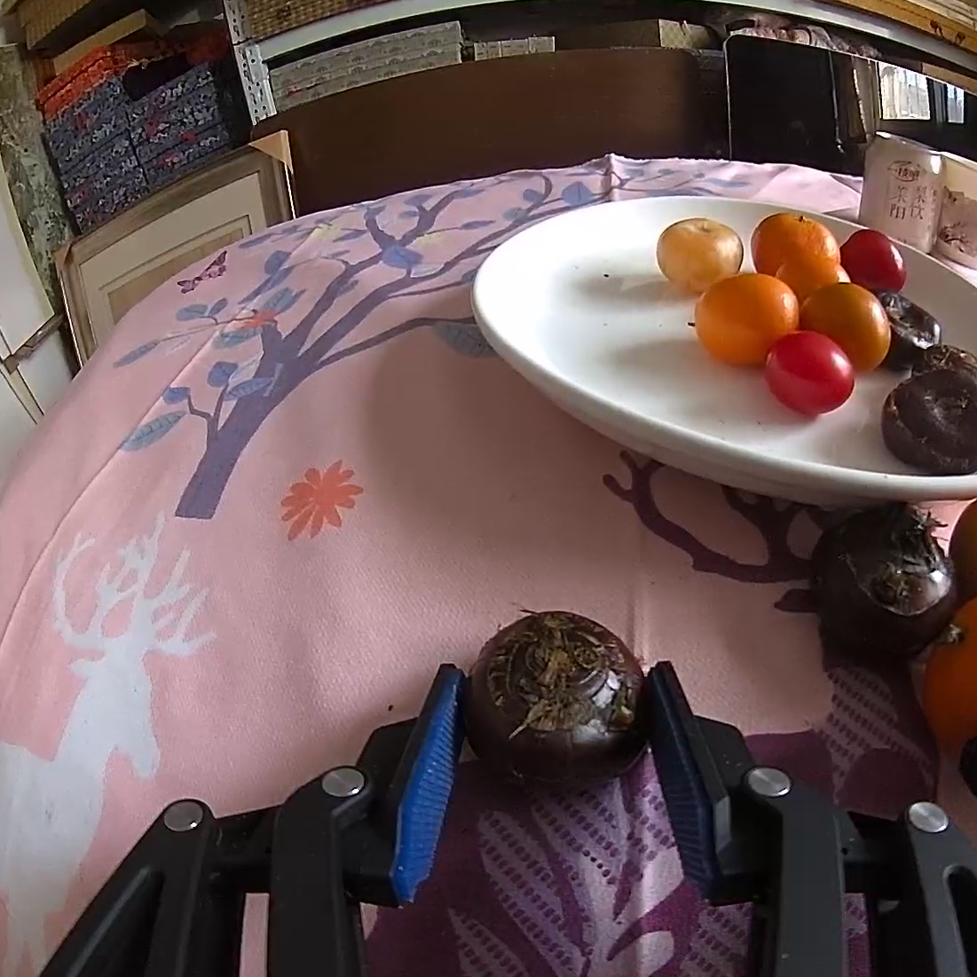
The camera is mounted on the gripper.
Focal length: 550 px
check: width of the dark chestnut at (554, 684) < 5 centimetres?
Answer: Yes
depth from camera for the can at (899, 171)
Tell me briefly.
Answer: 25.9 centimetres from the camera.
